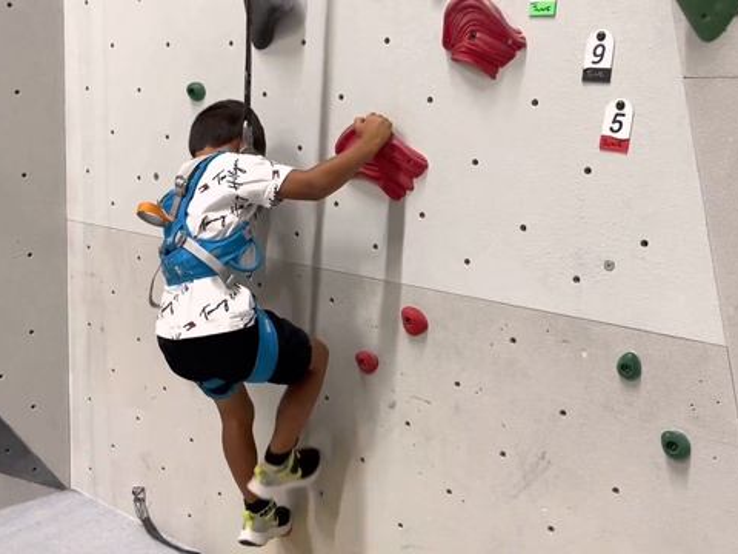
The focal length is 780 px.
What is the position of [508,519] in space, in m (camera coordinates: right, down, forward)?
(0.23, 0.40, 1.28)

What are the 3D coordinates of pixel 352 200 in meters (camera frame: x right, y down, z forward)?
(-0.03, -0.14, 1.39)

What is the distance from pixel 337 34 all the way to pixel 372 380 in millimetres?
620

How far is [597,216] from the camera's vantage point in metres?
1.13

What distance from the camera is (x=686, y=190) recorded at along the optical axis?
1.05m

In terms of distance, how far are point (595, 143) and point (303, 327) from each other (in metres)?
0.67

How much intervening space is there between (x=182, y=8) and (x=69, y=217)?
645 mm

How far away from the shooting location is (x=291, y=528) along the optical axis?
62.9 inches

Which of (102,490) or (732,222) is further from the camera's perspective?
(102,490)

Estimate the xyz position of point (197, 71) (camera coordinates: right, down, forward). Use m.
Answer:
(-0.35, -0.41, 1.56)

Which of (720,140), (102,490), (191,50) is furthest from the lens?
(102,490)

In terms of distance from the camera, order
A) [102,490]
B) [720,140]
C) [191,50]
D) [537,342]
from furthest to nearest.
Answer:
1. [102,490]
2. [191,50]
3. [537,342]
4. [720,140]

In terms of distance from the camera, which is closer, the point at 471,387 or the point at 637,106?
the point at 637,106

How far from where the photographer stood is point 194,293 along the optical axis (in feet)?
4.39

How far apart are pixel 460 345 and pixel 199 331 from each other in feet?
1.46

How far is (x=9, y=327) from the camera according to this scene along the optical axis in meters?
1.87

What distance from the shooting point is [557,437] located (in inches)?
47.9

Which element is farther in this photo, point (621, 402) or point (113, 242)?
point (113, 242)

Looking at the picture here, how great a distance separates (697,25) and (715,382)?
0.47 meters

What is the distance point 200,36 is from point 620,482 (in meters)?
1.12

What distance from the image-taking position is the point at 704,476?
3.58ft

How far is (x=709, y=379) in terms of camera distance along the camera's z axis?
3.51 ft

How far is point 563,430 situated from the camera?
3.96 ft
